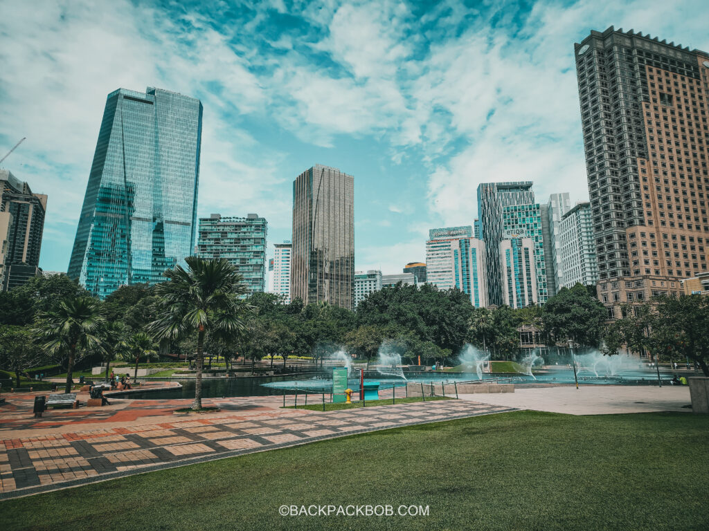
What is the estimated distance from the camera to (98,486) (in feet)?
27.7

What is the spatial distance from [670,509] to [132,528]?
841 centimetres

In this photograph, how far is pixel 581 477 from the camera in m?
8.16

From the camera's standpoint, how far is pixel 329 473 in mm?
9000

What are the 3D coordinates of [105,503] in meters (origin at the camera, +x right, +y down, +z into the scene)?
(-4.59, 4.40, 7.34)

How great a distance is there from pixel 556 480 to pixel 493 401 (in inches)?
688

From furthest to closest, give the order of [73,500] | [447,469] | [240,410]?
1. [240,410]
2. [447,469]
3. [73,500]

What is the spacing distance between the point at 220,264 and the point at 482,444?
57.4 ft

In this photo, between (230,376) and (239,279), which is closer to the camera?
(239,279)

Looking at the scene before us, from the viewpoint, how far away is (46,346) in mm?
26141

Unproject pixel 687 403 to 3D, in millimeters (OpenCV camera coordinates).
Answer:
(17995, 7471, 21547)

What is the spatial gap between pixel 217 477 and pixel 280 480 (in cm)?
154

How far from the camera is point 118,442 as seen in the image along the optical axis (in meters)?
13.0

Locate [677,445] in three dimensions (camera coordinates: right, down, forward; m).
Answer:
(8.57, 4.79, 10.57)

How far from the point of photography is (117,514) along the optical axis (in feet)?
22.2

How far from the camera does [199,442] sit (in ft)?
41.9

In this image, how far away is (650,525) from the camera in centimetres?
573

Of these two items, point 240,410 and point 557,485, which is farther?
point 240,410

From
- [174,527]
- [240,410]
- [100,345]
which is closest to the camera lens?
[174,527]

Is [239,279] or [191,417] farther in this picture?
[239,279]

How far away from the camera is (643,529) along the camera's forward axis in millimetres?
5637

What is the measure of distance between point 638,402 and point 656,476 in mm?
19076

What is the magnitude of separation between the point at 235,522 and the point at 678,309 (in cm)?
2350
